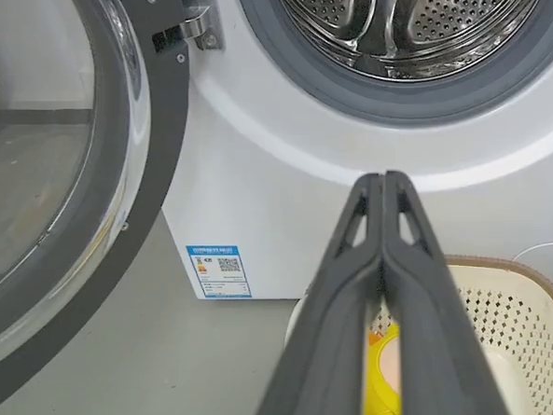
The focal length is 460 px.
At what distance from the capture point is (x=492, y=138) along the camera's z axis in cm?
46.1

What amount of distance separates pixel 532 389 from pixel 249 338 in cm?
38.3

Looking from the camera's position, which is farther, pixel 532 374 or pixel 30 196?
pixel 532 374

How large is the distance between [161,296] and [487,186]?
0.53 metres

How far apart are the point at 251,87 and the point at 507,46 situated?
272 mm

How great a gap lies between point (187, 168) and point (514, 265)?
1.299 feet

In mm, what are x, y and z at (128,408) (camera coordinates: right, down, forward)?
(-180, 251, 654)

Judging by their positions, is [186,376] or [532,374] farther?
[186,376]

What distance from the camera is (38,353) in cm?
40.6

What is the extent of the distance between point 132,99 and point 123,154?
39 millimetres

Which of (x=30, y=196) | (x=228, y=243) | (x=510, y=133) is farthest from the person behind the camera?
(x=228, y=243)

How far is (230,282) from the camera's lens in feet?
2.23

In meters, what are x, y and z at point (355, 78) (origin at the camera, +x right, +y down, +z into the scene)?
(0.082, -0.139, 0.482)

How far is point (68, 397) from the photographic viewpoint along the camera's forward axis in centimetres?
68.6

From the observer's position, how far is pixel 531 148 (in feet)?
1.49

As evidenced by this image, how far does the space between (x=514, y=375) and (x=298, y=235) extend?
1.080 ft

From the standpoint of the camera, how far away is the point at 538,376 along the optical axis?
1.657 feet

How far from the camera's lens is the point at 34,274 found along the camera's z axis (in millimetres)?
367

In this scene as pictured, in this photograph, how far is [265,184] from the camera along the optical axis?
545 mm

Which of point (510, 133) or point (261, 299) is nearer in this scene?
point (510, 133)

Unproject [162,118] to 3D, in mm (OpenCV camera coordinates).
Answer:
(-97, -77, 423)

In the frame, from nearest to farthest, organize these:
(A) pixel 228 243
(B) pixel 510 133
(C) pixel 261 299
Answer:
1. (B) pixel 510 133
2. (A) pixel 228 243
3. (C) pixel 261 299

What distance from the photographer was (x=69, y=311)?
0.41 m
